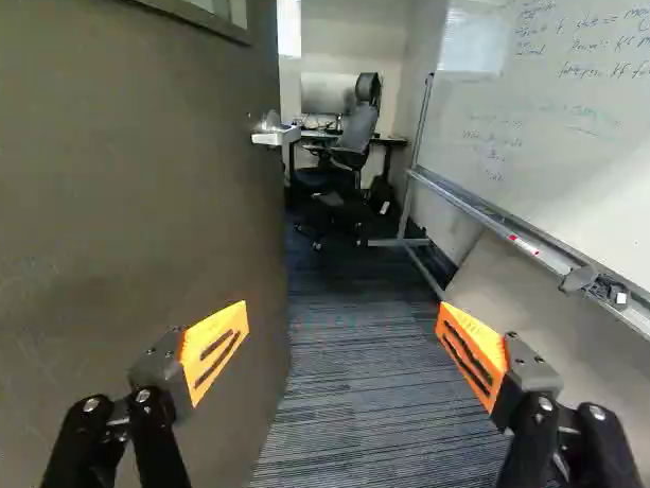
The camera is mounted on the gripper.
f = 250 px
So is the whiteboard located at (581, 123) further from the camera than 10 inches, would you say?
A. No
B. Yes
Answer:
B
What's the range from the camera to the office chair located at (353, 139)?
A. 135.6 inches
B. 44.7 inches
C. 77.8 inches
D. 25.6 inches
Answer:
C
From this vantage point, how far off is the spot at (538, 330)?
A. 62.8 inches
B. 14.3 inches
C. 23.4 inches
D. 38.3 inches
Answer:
D
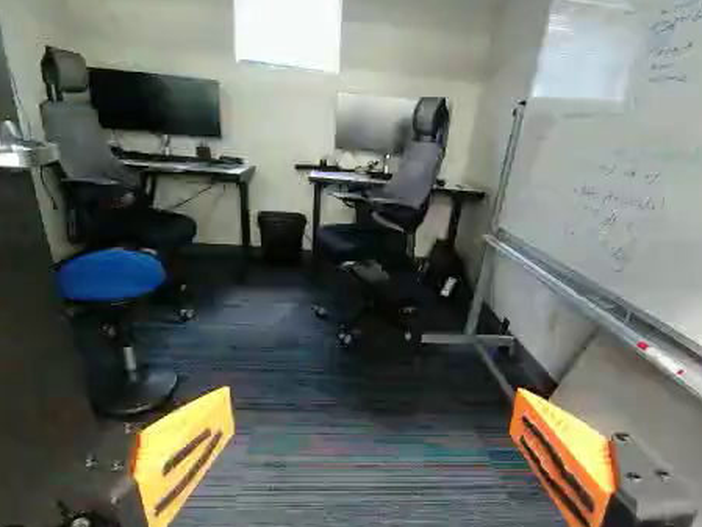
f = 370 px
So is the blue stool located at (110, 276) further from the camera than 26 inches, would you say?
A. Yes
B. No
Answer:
A
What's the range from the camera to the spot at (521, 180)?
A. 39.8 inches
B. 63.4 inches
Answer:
B
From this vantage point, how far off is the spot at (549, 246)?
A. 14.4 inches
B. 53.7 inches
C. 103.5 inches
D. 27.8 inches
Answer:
B
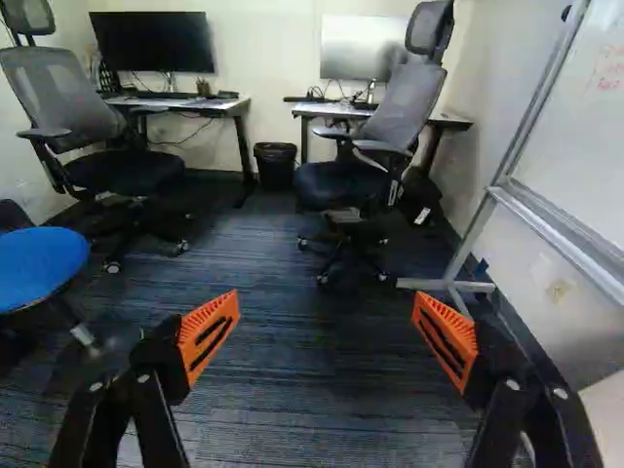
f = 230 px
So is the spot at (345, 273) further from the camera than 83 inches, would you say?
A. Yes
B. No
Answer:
B
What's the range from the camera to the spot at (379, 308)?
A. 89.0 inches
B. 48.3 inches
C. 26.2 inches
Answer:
B
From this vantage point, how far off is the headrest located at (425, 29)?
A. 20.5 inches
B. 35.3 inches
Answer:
B
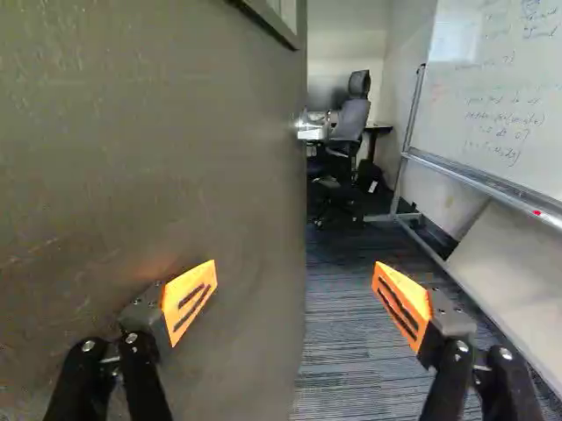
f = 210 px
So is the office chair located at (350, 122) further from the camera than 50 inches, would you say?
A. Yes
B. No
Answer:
A
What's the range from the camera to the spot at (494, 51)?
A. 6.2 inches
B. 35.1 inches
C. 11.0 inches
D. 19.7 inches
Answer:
B
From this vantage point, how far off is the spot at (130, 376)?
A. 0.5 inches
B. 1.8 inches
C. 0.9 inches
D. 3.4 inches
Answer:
D
